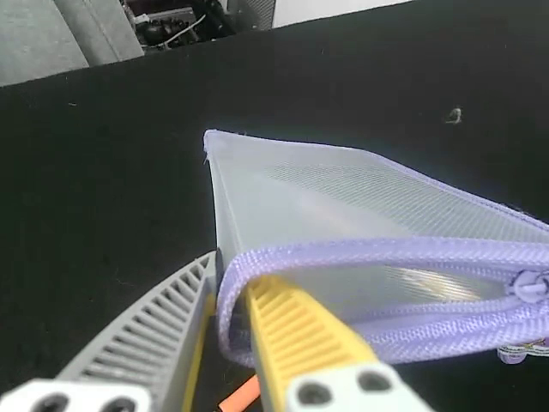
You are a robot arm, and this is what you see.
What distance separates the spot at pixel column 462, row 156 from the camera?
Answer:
32.3 centimetres.
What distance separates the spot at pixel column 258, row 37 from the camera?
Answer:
38.5 centimetres.
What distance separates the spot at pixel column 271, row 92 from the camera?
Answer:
34.7 centimetres.
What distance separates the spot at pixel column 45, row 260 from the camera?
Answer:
25.0 centimetres.
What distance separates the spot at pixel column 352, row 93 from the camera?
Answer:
35.5 centimetres.
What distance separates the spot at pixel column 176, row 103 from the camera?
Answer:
33.0 centimetres.
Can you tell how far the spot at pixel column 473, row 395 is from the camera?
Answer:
21.9 centimetres.
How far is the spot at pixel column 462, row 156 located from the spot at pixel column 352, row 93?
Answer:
10.8 centimetres.
